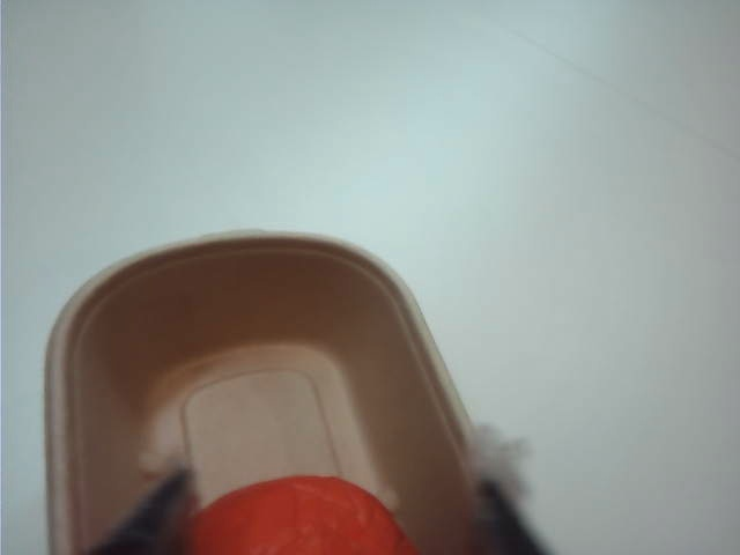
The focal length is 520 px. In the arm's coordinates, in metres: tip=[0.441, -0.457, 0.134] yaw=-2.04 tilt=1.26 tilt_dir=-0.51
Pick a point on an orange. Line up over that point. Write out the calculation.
Orange: at (295, 522)
Where the gripper would land: (317, 532)
Offset right in the picture ≈ -0.005 m
Offset up in the picture ≈ 0.001 m
Picture right, in the arm's axes = (cos(yaw), sin(yaw)) = (cos(-2.04), sin(-2.04)) = (-0.452, -0.892)
Picture up, in the arm's axes = (-sin(yaw), cos(yaw)) = (0.892, -0.452)
Move = offset right × picture right + offset up × picture up = -0.005 × (-0.452, -0.892) + 0.001 × (0.892, -0.452) = (0.003, 0.004) m
Target = tip + move = (0.441, -0.457) + (0.003, 0.004) = (0.444, -0.453) m
Distance to move = √(0.003² + 0.004²) = 0.005 m
Already lined up (within 0.02 m)? 0.005 < 0.02, so yes
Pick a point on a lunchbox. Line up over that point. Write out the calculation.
Lunchbox: at (244, 245)
Where the gripper would land: (317, 532)
Offset right in the picture ≈ -0.035 m
Offset up in the picture ≈ 0.099 m
Picture right, in the arm's axes = (cos(yaw), sin(yaw)) = (cos(-2.04), sin(-2.04)) = (-0.452, -0.892)
Picture up, in the arm's axes = (-sin(yaw), cos(yaw)) = (0.892, -0.452)
Move = offset right × picture right + offset up × picture up = -0.035 × (-0.452, -0.892) + 0.099 × (0.892, -0.452) = (0.104, -0.014) m
Target = tip + move = (0.441, -0.457) + (0.104, -0.014) = (0.545, -0.471) m
Distance to move = √(0.104² + (-0.014)²) = 0.105 m
Already lined up (within 0.02 m)? 0.105 ≥ 0.02, so no
